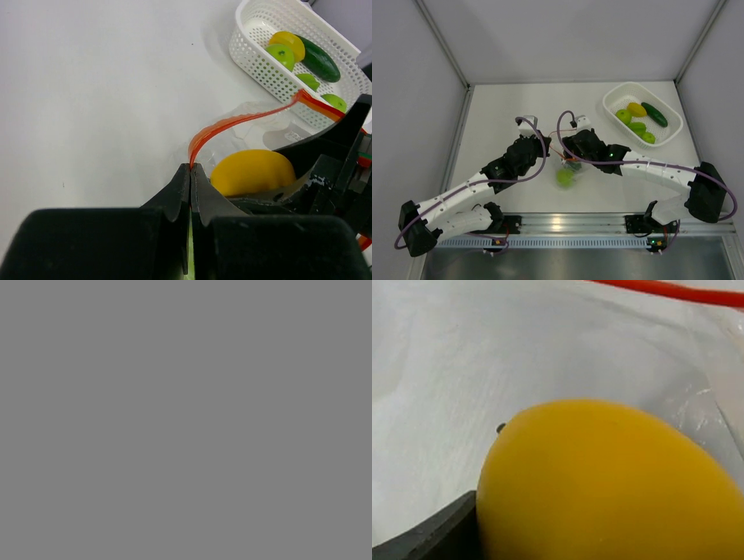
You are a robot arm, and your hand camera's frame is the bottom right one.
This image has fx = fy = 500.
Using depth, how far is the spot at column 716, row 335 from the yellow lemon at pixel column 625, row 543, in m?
0.210 m
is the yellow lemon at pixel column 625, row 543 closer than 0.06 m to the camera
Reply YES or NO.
NO
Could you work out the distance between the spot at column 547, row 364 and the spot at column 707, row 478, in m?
0.199 m
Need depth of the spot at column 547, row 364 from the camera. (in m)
0.304 m
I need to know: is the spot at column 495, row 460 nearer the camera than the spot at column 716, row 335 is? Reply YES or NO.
YES
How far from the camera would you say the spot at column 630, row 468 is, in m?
0.112 m
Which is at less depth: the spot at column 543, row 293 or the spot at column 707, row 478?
The spot at column 707, row 478
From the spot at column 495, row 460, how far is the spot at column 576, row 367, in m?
0.177 m
